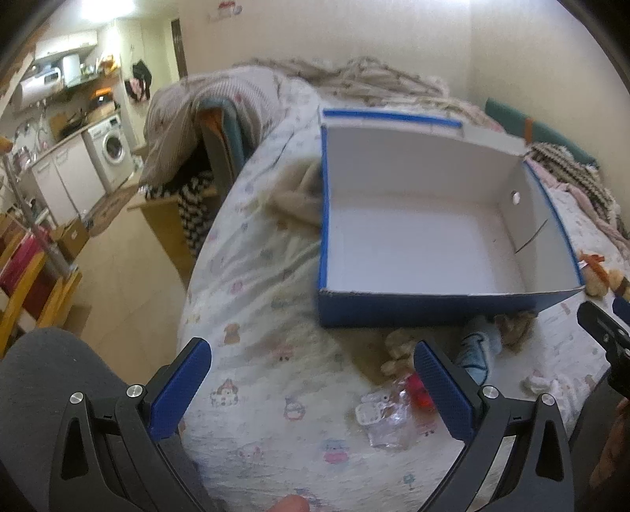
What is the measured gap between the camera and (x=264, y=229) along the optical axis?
37.2 centimetres

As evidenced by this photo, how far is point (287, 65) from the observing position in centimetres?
110.1

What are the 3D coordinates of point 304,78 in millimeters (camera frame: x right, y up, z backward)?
(-49, 1174, -1162)

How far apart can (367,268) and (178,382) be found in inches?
10.44

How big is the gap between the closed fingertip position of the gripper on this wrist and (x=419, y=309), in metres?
0.114

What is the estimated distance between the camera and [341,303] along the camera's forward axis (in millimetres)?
190

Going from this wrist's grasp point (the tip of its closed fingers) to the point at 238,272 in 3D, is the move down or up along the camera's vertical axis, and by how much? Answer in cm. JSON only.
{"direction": "up", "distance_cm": 2.9}

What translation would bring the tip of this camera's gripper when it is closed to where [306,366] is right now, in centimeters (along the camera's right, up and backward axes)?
(-0.6, -6.5, -10.4)

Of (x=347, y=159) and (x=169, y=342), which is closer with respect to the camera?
(x=347, y=159)

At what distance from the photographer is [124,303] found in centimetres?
90.8

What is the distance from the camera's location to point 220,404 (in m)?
0.201

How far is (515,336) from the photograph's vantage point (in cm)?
21.9

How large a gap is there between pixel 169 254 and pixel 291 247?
31.31 inches

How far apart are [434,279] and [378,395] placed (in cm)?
16.7

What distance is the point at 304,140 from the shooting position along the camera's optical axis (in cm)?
62.2

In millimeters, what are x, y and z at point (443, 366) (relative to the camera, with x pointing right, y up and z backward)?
(52, -39, -80)

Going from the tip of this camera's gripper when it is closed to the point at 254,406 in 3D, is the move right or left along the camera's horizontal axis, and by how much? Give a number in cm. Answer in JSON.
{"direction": "left", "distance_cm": 5.6}

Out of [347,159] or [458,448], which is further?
[347,159]

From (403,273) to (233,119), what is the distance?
49.8 centimetres

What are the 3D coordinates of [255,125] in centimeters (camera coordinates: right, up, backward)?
(-14.6, 36.8, -53.4)

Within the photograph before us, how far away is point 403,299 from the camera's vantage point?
0.566 feet

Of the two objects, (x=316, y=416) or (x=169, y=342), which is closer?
(x=316, y=416)

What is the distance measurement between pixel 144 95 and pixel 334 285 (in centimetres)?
342.3

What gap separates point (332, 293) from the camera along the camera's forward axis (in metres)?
0.173

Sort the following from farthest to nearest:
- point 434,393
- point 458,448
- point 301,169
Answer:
1. point 301,169
2. point 458,448
3. point 434,393

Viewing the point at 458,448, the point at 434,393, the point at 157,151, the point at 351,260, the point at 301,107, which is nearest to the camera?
the point at 434,393

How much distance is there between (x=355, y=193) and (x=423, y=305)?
239 millimetres
